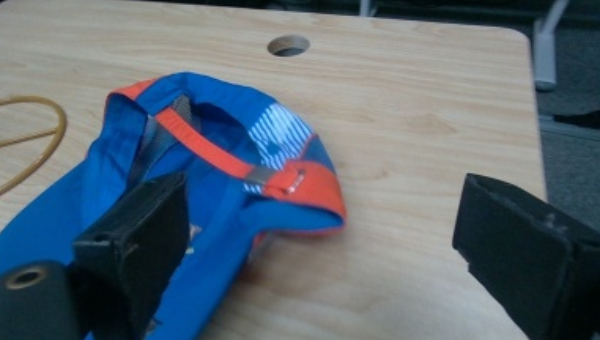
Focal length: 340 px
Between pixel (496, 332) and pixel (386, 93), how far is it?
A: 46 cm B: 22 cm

B: 22 cm

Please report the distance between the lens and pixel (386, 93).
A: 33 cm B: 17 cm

A: 33 cm

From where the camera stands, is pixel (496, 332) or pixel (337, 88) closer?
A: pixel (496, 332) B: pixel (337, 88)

A: pixel (496, 332)

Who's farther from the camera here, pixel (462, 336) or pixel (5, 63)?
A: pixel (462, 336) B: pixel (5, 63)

B: pixel (5, 63)

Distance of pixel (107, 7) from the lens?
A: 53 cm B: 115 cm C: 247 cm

A: 53 cm

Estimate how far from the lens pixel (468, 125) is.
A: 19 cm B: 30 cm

B: 30 cm

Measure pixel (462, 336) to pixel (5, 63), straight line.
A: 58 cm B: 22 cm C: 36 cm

A: 58 cm

